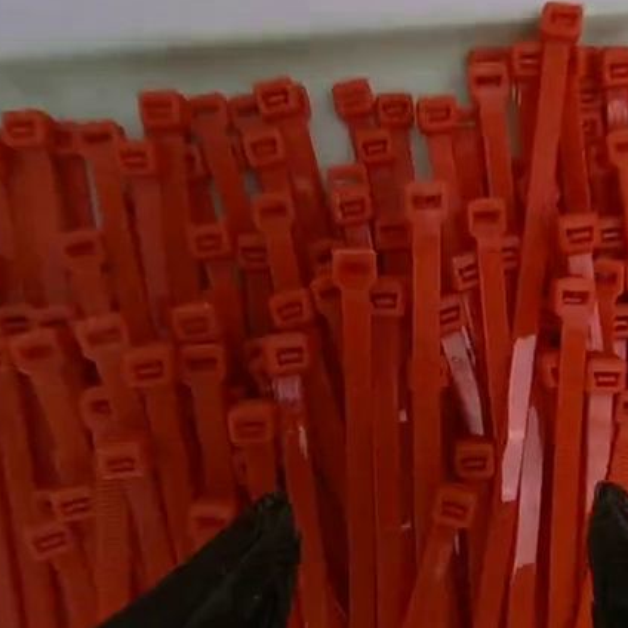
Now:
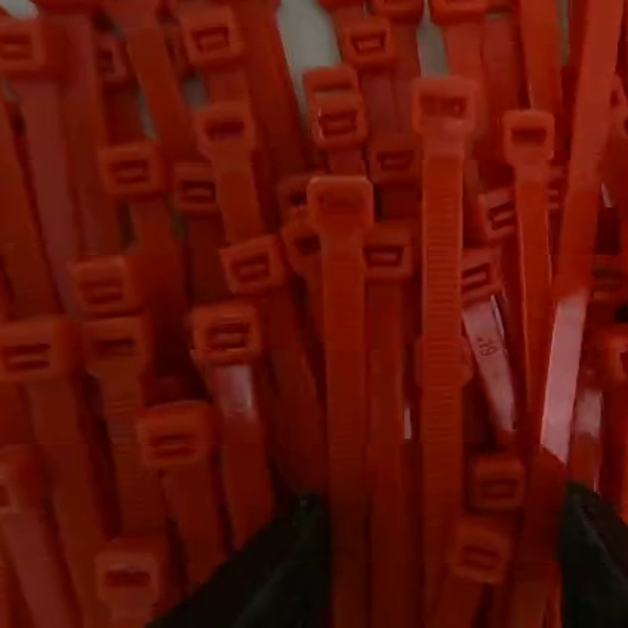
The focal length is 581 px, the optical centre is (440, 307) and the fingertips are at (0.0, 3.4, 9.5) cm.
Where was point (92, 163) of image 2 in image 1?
[182, 236]
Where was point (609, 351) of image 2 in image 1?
[543, 366]
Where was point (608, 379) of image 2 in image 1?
[542, 386]
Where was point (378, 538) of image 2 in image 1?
[383, 497]
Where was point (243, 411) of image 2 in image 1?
[296, 406]
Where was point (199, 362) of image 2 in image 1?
[261, 373]
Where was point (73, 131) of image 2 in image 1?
[169, 213]
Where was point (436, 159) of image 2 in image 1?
[421, 238]
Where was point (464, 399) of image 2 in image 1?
[440, 398]
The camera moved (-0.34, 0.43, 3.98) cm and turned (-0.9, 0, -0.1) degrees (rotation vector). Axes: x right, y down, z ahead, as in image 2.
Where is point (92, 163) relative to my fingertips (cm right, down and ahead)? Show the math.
Same point in image 1: (182, 236)
Lens distortion: small
Corrected for the turn = (182, 236) rotated by (0.9, 0, 0.1) degrees = (182, 226)
Disparity in x = 182 - 92 = 90 px
Pixels from centre = 182 - 440 = -258 px
Depth = (focal length × move right - pixels from centre × move ahead) / disparity = (581 × (-0.34) - (-258) × 3.98) / 90 = (-197.54 - (-1026.84)) / 90 = 829.3 / 90 = 9.2 cm
Right of the camera = (x - centre x) × depth / focal length = (92 - 440) × 9.2 / 581 = -5.5 cm
Down from the camera = (y - centre y) × depth / focal length = (163 - 307) × 9.2 / 581 = -2.3 cm
From the fingertips = (right, down, depth) - fingertips = (-5.5, -2.3, 9.2) - (0.0, 3.4, 9.5) = (-5.5, -5.7, -0.3) cm
Between the fingers? no
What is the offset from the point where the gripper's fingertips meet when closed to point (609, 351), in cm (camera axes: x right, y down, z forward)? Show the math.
Same point in image 1: (543, 366)
Lens distortion: small
Corrected for the turn = (543, 366) rotated by (0.9, 0, 0.1) degrees = (543, 357)
Disparity in x = 543 - 609 = -66 px
Pixels from centre = 543 - 440 = 103 px
Depth = (focal length × move right - pixels from centre × move ahead) / disparity = (581 × (-0.34) - 103 × 3.98) / (-66) = (-197.54 - 409.94) / (-66) = -607.48 / (-66) = 9.2 cm
Right of the camera = (x - centre x) × depth / focal length = (609 - 440) × 9.2 / 581 = 2.7 cm
Down from the camera = (y - centre y) × depth / focal length = (351 - 307) × 9.2 / 581 = 0.7 cm
From the fingertips = (right, down, depth) - fingertips = (2.7, 0.7, 9.2) - (0.0, 3.4, 9.5) = (2.7, -2.7, -0.3) cm
Between the fingers? no
